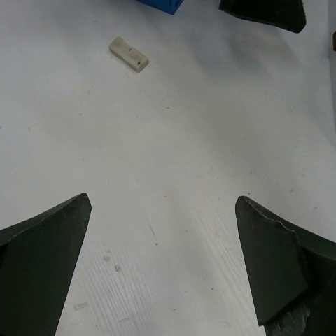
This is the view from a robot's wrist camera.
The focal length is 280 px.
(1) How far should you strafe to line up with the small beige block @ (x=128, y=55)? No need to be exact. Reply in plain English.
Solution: To be in line with the small beige block @ (x=128, y=55), the fingertips should slide 5 cm to the left.
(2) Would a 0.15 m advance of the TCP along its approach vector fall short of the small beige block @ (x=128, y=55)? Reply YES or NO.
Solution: YES
